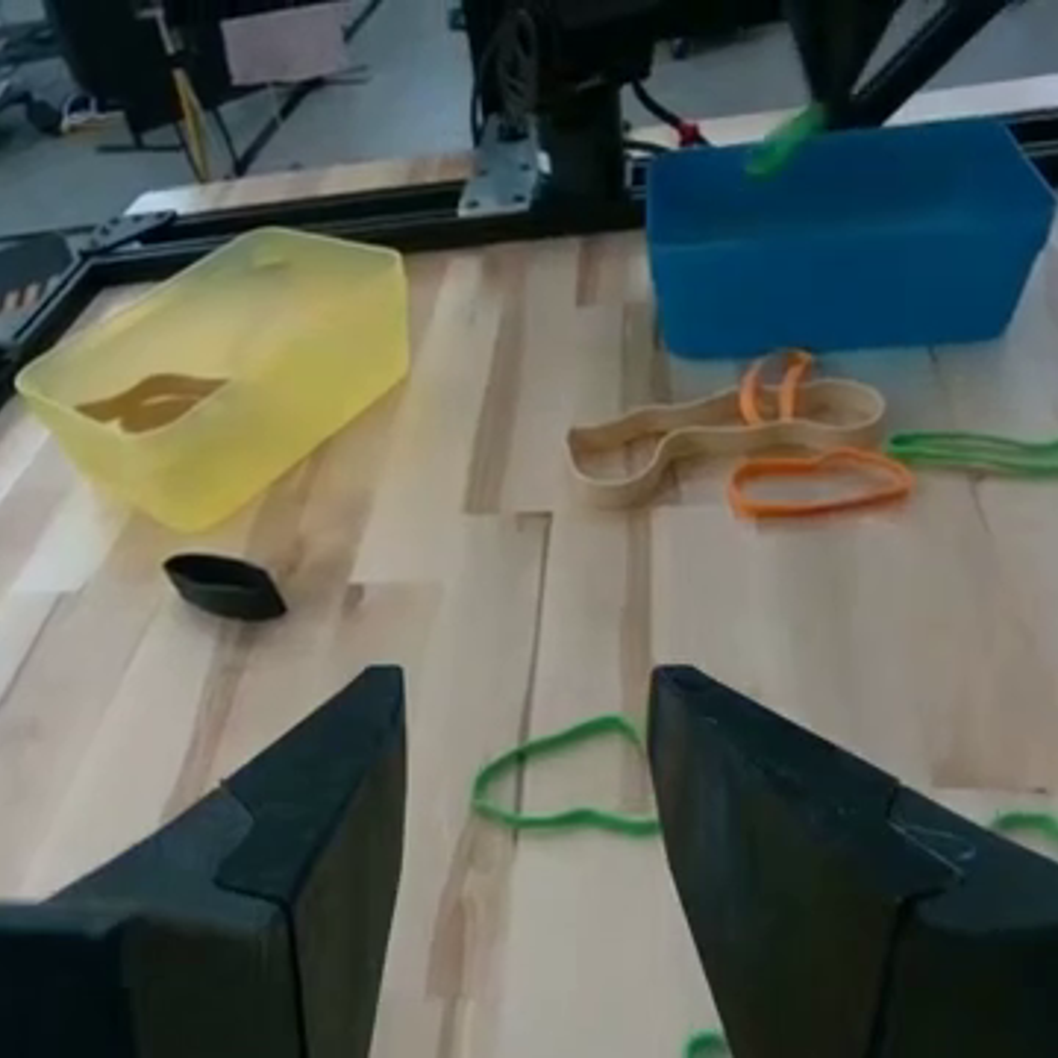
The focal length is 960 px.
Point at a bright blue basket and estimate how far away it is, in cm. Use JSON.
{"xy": [856, 251], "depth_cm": 45.2}
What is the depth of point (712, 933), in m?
0.087
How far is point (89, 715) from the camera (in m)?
0.393
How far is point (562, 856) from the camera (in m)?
0.308
